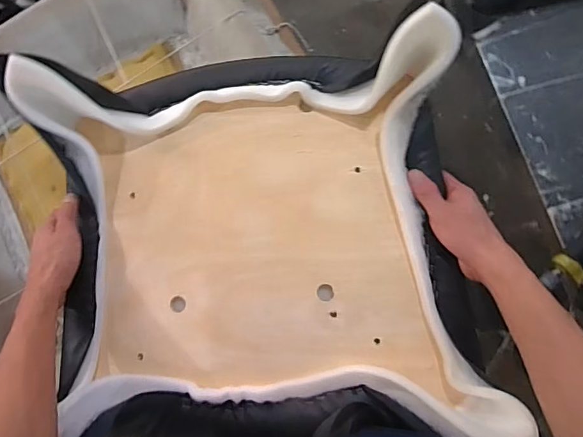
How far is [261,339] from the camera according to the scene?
1.707ft

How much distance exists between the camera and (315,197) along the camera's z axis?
0.530m

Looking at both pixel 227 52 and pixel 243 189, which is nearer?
pixel 243 189

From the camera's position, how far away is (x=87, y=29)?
64.5cm

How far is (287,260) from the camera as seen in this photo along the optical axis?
0.527 metres

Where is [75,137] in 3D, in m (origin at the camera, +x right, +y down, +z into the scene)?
(-0.249, -0.094, 0.518)

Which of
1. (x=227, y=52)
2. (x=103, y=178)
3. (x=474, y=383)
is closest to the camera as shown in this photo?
(x=474, y=383)

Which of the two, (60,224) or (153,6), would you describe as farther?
(153,6)

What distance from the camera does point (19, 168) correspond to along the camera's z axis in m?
0.652

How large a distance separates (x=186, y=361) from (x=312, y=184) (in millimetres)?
247

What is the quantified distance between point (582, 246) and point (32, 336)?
0.925 m

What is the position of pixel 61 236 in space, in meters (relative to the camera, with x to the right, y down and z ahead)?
(-0.266, 0.021, 0.516)

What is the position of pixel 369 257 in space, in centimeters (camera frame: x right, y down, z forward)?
(8.4, 4.3, 52.8)

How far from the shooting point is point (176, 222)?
0.542 m

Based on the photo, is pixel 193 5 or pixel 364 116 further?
pixel 193 5

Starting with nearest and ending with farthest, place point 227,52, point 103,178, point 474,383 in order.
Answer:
point 474,383 < point 103,178 < point 227,52

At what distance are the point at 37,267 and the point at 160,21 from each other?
1.282ft

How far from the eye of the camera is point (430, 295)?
51.6cm

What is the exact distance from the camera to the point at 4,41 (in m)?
0.618

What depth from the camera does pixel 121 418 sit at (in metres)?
0.523

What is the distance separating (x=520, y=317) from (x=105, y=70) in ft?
2.031

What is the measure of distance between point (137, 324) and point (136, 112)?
0.251m

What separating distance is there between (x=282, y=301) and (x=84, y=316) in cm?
23.9
